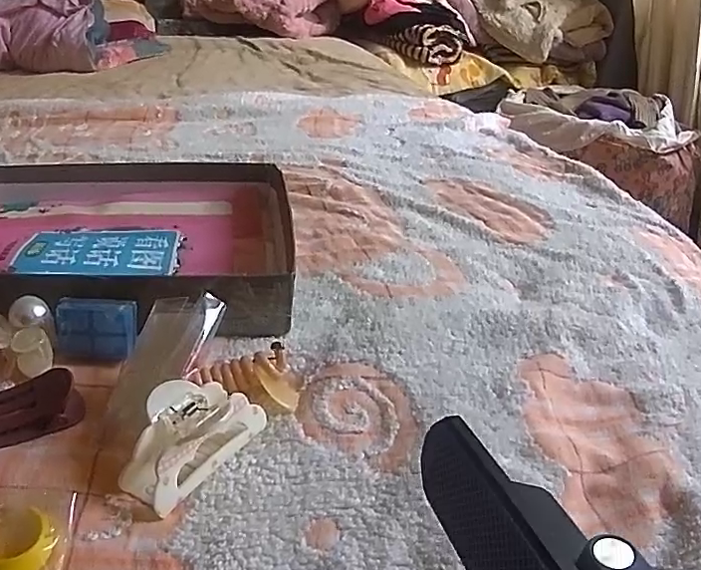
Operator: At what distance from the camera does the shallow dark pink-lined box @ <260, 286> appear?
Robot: 343 mm
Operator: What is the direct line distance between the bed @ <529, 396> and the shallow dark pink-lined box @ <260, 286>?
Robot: 164 mm
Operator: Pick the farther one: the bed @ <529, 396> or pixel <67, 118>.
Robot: pixel <67, 118>
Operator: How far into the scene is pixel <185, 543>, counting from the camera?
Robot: 227 mm
